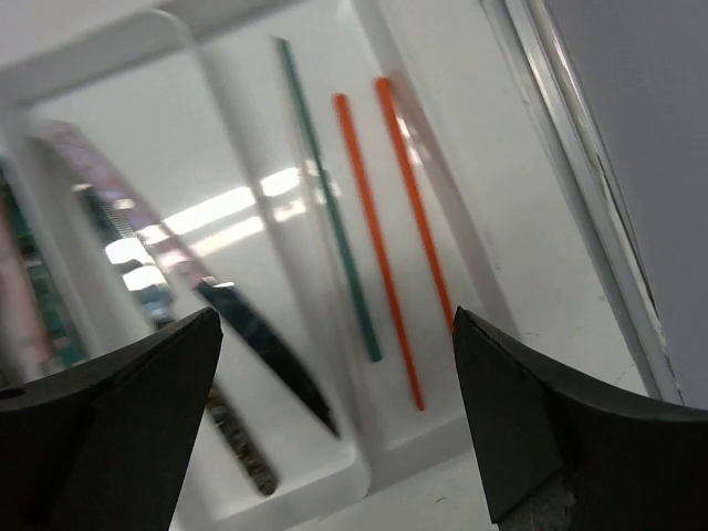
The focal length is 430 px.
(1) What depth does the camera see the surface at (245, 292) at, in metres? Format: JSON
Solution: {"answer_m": 0.24}
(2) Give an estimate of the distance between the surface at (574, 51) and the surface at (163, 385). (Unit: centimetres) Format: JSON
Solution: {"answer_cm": 29}
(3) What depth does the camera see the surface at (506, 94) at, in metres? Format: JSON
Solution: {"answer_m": 0.25}
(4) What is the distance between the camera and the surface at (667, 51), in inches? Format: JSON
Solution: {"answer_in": 8}
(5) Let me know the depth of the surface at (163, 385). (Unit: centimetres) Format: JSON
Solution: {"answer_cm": 11}
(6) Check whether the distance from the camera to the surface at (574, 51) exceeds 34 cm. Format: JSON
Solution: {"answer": false}
